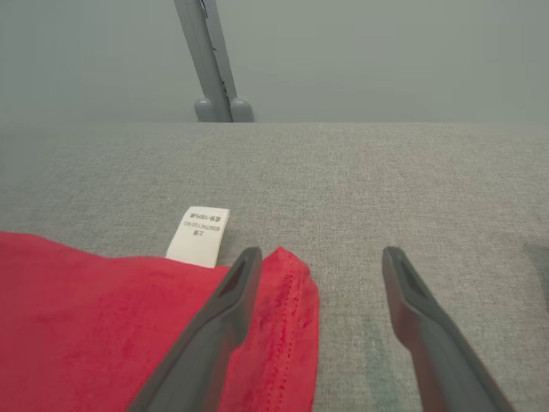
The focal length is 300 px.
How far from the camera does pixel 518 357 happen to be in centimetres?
10.7

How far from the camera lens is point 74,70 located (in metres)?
0.602

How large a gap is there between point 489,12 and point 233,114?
0.444 m

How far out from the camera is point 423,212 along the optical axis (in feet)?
0.556

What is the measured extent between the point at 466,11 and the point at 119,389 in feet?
1.857

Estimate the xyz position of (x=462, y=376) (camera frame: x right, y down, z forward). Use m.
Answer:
(0.039, 0.035, 0.055)

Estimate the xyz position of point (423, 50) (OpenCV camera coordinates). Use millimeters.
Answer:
(233, -245, 458)

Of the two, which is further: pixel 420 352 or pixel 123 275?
pixel 123 275

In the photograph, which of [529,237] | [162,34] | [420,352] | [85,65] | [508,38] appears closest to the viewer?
[420,352]

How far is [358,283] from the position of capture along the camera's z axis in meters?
0.140

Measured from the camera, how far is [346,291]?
138 millimetres

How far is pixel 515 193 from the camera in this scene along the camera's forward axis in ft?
0.570

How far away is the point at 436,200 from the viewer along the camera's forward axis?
176 millimetres

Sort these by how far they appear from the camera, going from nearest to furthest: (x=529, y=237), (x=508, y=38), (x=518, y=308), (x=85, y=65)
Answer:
(x=518, y=308), (x=529, y=237), (x=508, y=38), (x=85, y=65)

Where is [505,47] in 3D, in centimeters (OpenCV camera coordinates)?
(35.2, -24.5, 42.6)

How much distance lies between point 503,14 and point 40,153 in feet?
1.910

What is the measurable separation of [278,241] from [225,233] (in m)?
0.031

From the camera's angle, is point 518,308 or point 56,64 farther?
point 56,64

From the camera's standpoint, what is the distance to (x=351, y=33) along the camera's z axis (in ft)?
1.528

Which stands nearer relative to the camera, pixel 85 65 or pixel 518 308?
pixel 518 308

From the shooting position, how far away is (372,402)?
104 mm

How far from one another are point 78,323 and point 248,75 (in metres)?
0.501

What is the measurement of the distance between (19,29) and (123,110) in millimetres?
194
